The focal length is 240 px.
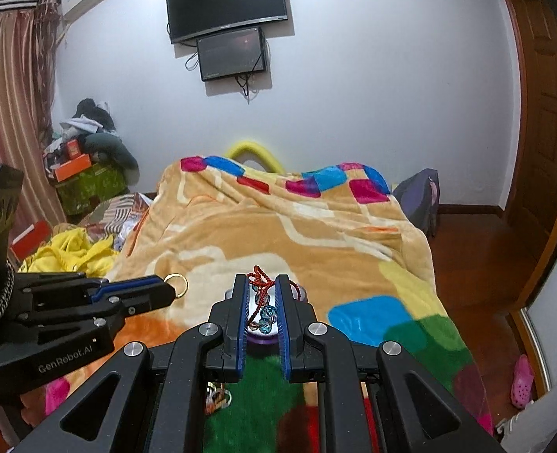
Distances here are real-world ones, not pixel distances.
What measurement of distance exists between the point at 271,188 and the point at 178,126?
1056 mm

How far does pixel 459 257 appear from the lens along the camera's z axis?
114.3cm

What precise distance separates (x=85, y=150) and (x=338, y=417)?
1827mm

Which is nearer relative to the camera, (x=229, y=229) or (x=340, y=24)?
(x=229, y=229)

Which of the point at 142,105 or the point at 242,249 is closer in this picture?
the point at 242,249

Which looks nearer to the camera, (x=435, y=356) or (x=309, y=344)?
(x=309, y=344)

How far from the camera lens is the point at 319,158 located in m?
1.453

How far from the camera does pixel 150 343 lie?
0.760 ft

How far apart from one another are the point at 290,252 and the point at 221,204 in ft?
1.027

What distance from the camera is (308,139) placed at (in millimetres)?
1395

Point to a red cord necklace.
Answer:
(261,296)

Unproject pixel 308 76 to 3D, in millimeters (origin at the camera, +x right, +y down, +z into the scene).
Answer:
(192, -858, 1190)

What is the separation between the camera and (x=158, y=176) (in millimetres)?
1634

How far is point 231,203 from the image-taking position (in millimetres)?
657

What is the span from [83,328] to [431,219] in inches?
59.64

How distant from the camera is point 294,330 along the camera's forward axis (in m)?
0.080

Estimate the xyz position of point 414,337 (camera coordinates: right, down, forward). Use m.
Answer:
(0.165, 0.131, 0.234)

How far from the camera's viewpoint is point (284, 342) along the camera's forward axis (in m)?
0.076
